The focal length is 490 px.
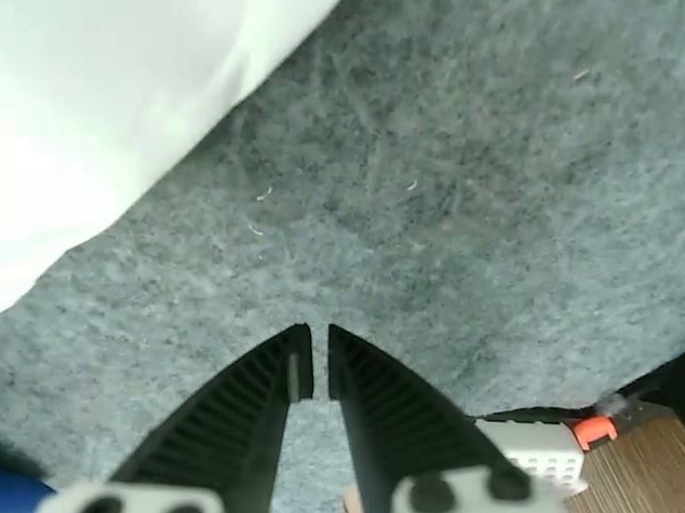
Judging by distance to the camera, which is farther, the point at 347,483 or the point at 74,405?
the point at 347,483

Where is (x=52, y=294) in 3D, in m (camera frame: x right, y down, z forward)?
(-0.084, 0.011, 0.141)

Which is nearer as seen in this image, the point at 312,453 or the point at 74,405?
the point at 74,405

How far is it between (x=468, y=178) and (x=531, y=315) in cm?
7.0

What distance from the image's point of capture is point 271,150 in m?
0.123

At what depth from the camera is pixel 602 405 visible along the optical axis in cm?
22.8

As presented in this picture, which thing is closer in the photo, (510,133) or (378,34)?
(378,34)

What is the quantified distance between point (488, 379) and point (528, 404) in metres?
0.033

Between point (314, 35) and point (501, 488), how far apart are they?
95 mm

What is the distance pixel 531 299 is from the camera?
0.175 meters

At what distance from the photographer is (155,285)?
145mm

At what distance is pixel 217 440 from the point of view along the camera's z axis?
8.9cm

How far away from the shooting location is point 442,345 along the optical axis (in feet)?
0.603

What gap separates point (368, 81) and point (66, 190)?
0.072m

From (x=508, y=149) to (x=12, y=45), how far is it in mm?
115

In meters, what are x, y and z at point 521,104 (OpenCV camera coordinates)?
(0.046, -0.039, 0.126)

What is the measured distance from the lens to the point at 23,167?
0.331 ft

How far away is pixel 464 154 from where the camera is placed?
0.436 feet

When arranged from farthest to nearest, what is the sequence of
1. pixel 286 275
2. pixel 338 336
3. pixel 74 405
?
pixel 74 405, pixel 286 275, pixel 338 336

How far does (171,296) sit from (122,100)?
0.068m

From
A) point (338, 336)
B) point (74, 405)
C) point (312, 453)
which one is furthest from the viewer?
point (312, 453)

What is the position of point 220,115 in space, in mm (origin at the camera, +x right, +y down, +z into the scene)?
(-26, -30, 105)

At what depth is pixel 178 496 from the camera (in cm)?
7.3
